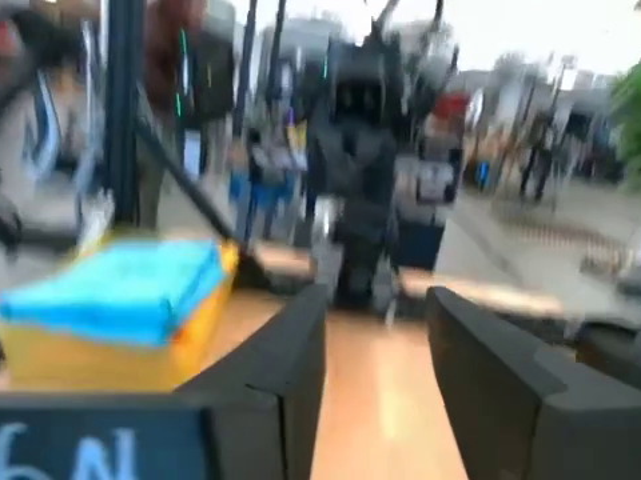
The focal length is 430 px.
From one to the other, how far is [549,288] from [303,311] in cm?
351.3

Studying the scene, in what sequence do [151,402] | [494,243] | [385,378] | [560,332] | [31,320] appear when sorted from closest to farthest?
[151,402] < [31,320] < [385,378] < [560,332] < [494,243]

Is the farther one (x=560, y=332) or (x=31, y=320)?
(x=560, y=332)

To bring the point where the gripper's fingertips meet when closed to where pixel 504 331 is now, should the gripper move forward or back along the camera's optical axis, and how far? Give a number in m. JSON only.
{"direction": "back", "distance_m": 0.030}

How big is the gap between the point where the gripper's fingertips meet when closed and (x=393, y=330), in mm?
526

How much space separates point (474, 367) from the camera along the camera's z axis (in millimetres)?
78

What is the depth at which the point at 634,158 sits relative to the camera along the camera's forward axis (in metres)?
0.41

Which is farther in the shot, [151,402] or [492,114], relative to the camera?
[492,114]

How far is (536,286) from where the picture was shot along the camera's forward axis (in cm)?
315.6

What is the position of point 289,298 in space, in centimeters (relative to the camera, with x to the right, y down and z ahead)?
(-4.7, 8.7, 65.2)

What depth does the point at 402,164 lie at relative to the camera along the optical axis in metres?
0.37

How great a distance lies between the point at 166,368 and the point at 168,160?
311 millimetres

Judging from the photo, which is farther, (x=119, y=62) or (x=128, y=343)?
(x=119, y=62)

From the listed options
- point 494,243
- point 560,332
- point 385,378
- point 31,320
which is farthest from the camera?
point 494,243

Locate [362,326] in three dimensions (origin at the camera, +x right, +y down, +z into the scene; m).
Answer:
(0.060, 0.122, 0.612)

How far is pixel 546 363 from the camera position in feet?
0.22

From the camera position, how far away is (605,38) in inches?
152.70

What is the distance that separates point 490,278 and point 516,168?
1.84 m

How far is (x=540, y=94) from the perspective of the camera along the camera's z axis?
162.38 inches

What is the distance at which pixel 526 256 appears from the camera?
3719mm

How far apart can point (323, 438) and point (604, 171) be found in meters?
5.01

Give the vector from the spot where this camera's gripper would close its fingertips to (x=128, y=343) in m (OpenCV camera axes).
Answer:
(-0.182, 0.073, 0.276)

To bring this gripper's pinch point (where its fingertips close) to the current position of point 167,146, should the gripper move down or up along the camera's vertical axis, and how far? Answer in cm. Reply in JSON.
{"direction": "up", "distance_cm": 14.9}

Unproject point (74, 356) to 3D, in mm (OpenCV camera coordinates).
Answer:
(-222, 106, 393)

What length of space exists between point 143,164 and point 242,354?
600 millimetres

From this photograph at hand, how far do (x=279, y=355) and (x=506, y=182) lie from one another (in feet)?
15.94

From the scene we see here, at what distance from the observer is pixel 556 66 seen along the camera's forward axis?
4.06 metres
